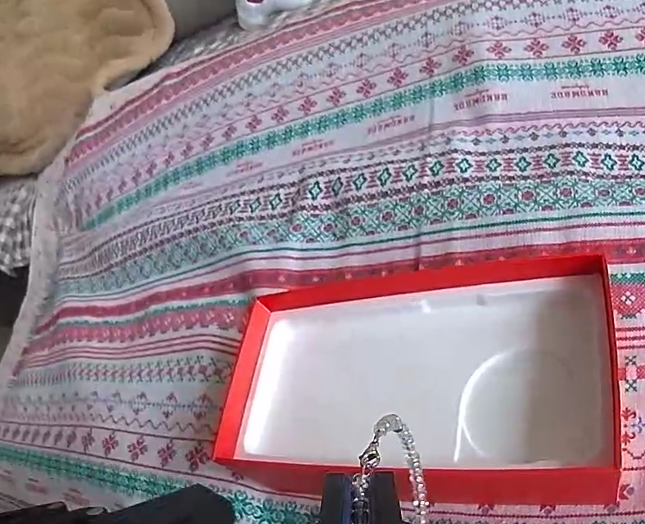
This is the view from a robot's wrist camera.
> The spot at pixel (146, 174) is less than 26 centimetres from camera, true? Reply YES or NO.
NO
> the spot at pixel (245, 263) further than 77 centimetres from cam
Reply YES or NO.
NO
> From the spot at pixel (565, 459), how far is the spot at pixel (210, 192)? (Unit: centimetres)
37.3
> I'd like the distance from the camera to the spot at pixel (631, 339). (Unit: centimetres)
21.2
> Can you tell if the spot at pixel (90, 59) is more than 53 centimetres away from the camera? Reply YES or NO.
YES
